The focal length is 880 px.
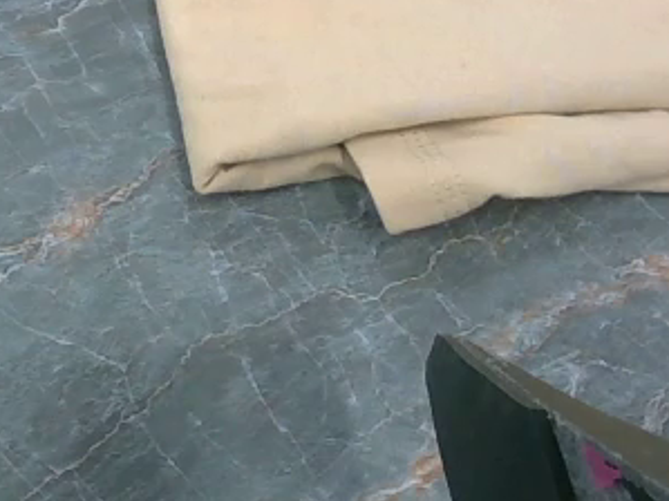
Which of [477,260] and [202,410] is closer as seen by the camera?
[202,410]

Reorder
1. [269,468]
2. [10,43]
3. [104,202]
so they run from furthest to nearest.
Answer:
1. [10,43]
2. [104,202]
3. [269,468]

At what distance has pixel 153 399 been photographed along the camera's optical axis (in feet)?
0.69

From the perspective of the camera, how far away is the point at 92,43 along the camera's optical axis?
10.39 inches

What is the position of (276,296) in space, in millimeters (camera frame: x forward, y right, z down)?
(231, -16, 12)

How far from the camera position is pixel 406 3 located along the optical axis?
0.859ft

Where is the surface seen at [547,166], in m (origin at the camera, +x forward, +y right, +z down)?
(0.236, 0.054, -0.022)

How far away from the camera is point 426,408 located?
0.22m

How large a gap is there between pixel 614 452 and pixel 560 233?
0.539 ft

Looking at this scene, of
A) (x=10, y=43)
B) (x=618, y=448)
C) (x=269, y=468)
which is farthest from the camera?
(x=10, y=43)

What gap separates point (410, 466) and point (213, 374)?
52 mm

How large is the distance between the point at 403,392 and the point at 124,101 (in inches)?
4.58

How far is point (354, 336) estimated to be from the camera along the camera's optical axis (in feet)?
0.75

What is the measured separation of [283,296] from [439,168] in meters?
0.05

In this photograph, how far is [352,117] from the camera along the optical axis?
0.23 meters

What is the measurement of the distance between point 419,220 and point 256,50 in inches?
2.61

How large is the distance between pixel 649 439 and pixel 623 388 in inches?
5.38

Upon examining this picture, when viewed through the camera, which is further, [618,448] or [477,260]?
[477,260]

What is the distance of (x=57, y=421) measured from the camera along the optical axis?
0.20 metres

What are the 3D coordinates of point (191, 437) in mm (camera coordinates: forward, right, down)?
(208, -34, 45)

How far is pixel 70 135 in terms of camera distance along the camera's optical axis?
9.64 inches

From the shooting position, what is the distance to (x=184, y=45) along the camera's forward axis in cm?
24.5

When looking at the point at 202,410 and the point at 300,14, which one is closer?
the point at 202,410
